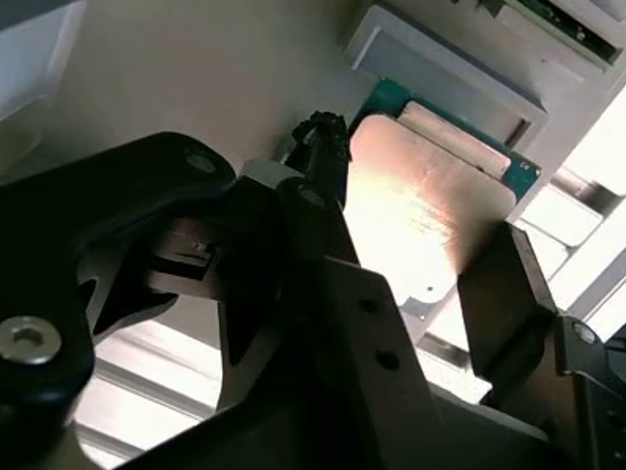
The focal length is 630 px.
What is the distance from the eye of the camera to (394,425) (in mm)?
71

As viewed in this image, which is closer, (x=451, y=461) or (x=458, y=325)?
(x=451, y=461)

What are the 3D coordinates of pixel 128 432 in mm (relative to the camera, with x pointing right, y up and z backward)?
(-78, -84, -272)

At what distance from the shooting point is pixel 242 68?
0.182 metres

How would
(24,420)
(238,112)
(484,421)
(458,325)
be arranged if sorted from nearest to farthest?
(24,420)
(484,421)
(238,112)
(458,325)

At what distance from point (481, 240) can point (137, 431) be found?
18.4cm

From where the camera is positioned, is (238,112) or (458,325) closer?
(238,112)

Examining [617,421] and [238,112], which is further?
[238,112]

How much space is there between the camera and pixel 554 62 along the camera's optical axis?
6.59 inches

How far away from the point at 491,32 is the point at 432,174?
5.1 centimetres

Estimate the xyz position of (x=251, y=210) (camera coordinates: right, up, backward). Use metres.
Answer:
(-0.011, 0.004, -0.115)

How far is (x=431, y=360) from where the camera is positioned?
0.783ft

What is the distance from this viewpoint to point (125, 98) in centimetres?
19.0

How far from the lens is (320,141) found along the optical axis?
0.140 m

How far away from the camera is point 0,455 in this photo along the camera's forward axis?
0.067 metres

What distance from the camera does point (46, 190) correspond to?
0.092m

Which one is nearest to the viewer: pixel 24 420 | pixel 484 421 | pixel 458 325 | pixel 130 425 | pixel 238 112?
pixel 24 420

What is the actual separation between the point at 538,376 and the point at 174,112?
0.131 m

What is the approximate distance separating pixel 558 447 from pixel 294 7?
0.132 m

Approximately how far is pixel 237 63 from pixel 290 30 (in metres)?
0.018

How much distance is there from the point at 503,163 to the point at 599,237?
0.081m

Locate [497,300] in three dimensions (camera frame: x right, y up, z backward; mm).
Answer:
(43, -15, -141)

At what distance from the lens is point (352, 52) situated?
16.6cm
